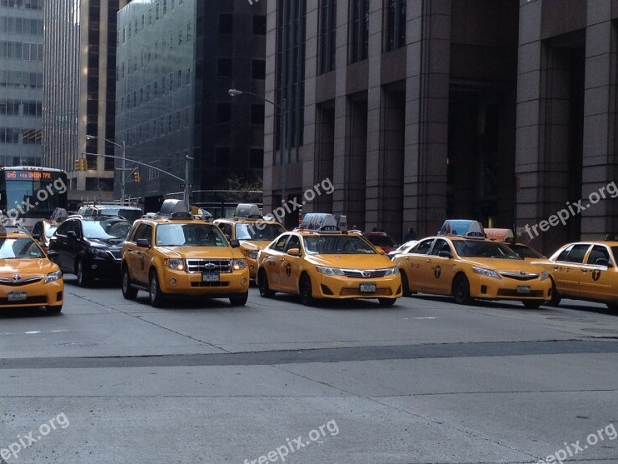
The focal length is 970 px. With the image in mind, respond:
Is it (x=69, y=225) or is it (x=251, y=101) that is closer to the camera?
(x=69, y=225)

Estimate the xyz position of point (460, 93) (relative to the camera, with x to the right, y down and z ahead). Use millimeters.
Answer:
(7584, -6936, 48914)

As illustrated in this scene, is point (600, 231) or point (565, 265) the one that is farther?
point (600, 231)

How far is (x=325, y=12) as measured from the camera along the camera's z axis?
174 feet

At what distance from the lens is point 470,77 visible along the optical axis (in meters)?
44.4

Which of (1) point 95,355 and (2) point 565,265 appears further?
(2) point 565,265

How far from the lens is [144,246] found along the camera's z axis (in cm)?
1931

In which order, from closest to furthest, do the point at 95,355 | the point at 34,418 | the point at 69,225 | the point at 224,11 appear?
the point at 34,418 < the point at 95,355 < the point at 69,225 < the point at 224,11

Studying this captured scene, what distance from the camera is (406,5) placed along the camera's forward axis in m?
44.8

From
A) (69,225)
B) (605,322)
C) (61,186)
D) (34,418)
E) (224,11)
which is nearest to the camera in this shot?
(34,418)

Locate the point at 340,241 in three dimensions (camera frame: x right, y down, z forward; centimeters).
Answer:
(65, 21, 2016)

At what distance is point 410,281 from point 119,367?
12.3 meters

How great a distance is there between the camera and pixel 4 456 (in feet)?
23.1

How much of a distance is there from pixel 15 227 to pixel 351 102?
32657 mm

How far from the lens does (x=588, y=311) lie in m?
21.1

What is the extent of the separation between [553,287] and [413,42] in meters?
24.2

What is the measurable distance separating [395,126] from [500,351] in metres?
35.1

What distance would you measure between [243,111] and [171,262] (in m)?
59.6

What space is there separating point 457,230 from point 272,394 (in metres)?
16.3

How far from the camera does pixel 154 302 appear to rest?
62.2 ft

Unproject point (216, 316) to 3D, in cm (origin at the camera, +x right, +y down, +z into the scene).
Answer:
(-164, 151, 1732)

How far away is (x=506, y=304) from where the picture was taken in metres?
21.8

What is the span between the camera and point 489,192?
163 feet
